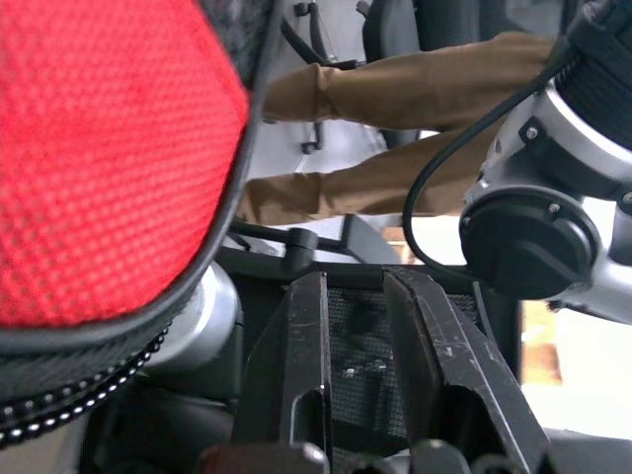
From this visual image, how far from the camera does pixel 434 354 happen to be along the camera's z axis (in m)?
0.070

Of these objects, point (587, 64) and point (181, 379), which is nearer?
point (587, 64)

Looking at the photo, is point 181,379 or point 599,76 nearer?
point 599,76

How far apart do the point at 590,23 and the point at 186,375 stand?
29.1cm

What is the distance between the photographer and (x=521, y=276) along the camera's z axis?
198mm

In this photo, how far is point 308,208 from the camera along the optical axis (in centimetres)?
94.0

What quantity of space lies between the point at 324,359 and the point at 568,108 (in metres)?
0.162

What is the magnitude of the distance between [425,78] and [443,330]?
853mm

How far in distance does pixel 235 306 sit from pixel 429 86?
71.6cm

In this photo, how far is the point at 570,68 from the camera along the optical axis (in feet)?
0.512

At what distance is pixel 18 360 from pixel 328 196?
85.8cm

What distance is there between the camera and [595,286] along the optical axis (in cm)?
19.7

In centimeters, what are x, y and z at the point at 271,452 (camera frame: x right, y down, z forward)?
(-0.6, 2.7, 4.9)

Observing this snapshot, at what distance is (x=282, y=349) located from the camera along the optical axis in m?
0.072

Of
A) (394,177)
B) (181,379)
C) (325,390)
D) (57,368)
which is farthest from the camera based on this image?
(394,177)

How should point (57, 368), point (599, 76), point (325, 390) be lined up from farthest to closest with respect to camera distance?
point (599, 76) > point (57, 368) > point (325, 390)

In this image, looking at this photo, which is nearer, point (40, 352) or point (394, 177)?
point (40, 352)

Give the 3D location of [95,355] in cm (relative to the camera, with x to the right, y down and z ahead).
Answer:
(-5.4, 2.9, 9.5)

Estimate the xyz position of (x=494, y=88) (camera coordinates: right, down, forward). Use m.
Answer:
(0.365, -0.310, 0.782)

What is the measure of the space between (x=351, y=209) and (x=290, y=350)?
0.866m

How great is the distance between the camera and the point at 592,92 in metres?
0.154

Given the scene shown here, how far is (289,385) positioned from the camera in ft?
0.212

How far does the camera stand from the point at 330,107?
35.31 inches
